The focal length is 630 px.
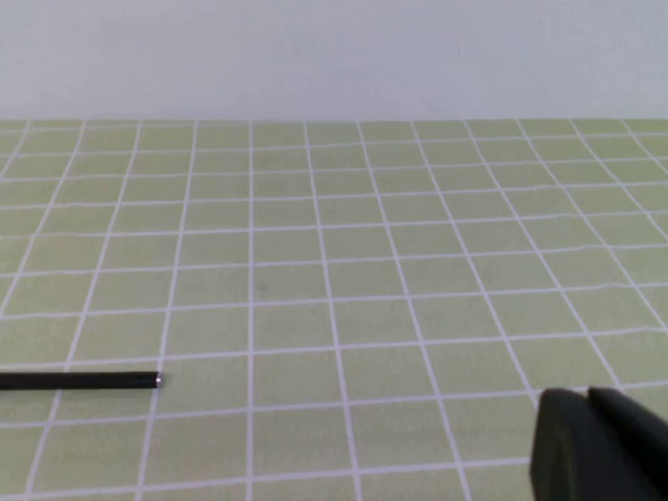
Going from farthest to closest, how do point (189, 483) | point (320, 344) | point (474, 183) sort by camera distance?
point (474, 183) > point (320, 344) > point (189, 483)

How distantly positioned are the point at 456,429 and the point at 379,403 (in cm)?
4.0

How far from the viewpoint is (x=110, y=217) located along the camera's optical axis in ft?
1.408

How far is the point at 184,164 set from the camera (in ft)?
1.609

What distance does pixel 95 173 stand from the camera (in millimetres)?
468

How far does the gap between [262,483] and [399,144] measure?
0.334 meters

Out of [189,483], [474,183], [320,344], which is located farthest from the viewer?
[474,183]

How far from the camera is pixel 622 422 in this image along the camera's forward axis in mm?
100

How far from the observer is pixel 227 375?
333 mm

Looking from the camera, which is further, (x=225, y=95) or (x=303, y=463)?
(x=225, y=95)

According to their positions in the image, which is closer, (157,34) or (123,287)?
(123,287)

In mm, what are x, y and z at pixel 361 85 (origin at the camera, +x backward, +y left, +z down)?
(-536, -25, -152)

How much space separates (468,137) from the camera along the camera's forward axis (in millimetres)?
556

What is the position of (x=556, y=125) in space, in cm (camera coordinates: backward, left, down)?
(-58.5, -20.6, -12.7)

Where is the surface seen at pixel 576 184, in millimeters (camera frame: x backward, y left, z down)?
(-511, -196, -64)

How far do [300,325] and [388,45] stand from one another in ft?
0.878

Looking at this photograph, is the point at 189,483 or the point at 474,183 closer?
the point at 189,483

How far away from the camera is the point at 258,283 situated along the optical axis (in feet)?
1.283

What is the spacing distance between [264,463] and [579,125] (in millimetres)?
443

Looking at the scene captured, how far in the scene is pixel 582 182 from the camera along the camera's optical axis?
51.4cm

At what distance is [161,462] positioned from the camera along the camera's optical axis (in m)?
0.291

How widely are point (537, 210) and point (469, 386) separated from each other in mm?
191

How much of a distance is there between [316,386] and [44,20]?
0.370 m
